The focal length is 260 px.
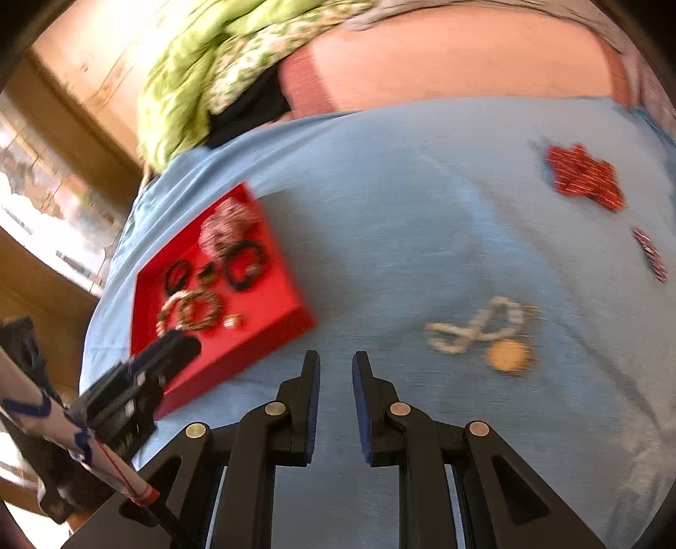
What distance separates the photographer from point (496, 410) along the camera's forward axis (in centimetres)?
13.0

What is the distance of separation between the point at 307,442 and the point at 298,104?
586mm

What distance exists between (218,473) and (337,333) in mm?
149

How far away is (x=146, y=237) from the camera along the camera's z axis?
437mm

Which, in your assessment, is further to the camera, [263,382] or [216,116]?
[216,116]

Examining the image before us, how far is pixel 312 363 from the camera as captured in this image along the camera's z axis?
0.11 meters

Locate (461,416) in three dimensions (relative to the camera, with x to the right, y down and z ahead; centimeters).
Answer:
(8.2, 8.0, 13.9)

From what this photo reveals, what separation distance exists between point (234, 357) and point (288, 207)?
0.20 meters

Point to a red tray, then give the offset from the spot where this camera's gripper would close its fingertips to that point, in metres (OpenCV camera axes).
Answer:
(275, 304), offset (-0.056, -0.024, 0.111)

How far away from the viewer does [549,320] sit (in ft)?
0.45

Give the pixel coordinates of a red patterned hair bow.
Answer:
[585, 178]

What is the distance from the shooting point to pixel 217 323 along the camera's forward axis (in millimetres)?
258

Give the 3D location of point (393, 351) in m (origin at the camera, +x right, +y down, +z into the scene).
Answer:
(0.043, 0.043, 0.180)

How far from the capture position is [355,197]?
271 mm

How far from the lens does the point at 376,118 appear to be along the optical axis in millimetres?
353

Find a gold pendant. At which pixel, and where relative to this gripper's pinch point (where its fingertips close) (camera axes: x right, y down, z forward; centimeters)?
[510, 356], offset (11.7, 0.7, 1.1)

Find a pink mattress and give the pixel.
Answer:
[444, 63]

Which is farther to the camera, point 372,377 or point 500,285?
point 500,285

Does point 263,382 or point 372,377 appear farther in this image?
point 263,382

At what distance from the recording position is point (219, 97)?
0.43 meters

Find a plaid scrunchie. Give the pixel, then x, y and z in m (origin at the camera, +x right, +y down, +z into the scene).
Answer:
(228,224), at (-0.125, -0.080, 0.285)

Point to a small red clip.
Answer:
(651, 254)

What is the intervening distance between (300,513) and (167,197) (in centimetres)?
60.1
